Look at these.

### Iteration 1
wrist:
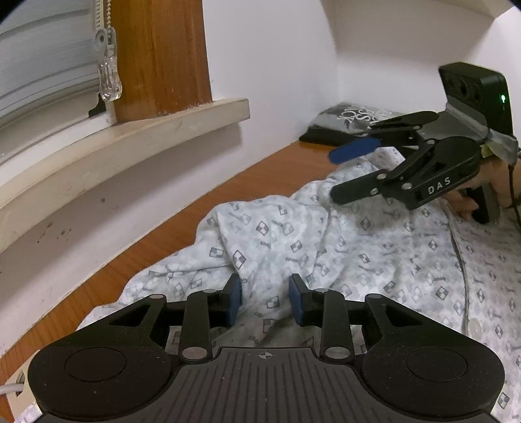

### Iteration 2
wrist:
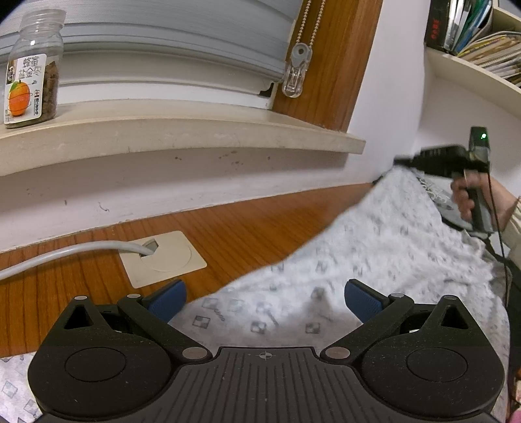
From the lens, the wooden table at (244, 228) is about 0.271m away.
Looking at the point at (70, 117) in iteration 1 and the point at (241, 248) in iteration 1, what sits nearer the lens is the point at (241, 248) in iteration 1.
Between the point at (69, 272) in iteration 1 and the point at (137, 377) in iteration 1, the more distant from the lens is the point at (69, 272) in iteration 1.
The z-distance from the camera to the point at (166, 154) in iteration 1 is 0.242m.
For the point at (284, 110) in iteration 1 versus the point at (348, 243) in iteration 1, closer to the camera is the point at (348, 243) in iteration 1.
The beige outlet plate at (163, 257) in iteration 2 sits 0.198m from the camera.
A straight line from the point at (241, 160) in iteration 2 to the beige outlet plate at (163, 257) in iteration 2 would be 0.152m long.
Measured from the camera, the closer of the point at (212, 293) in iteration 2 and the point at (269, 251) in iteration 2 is the point at (212, 293) in iteration 2.
